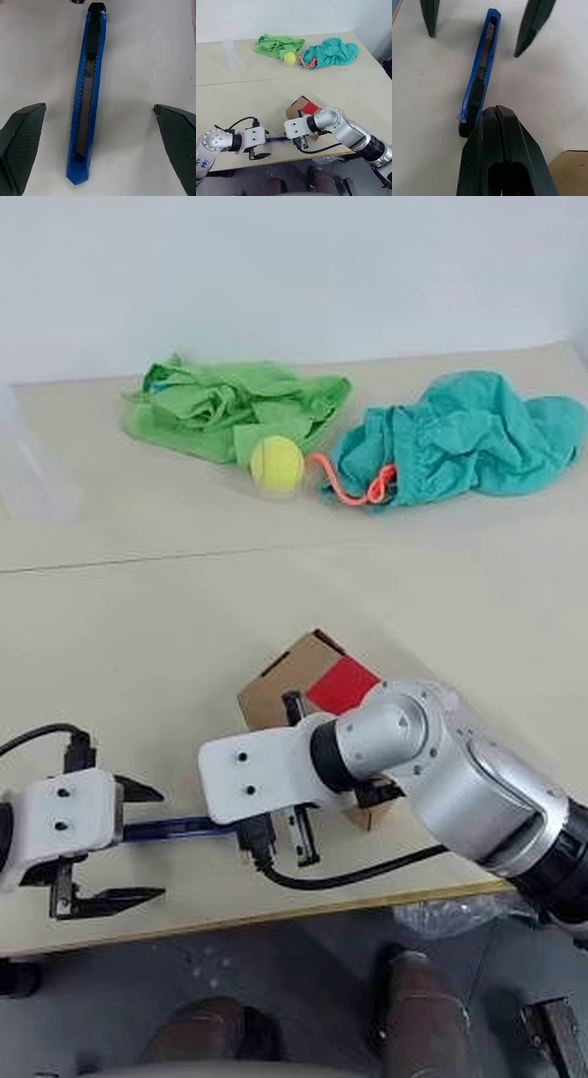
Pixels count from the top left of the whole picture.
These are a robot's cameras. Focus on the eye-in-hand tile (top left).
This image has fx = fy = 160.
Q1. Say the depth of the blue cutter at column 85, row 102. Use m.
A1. 0.103 m.

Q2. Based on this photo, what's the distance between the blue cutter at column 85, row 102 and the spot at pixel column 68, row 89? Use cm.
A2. 1.4 cm.

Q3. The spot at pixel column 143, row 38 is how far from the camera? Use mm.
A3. 110 mm.

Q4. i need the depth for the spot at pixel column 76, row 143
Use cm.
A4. 9.7 cm.

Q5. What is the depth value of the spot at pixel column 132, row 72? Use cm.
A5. 10.6 cm.

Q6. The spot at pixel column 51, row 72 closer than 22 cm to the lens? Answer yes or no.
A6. Yes.

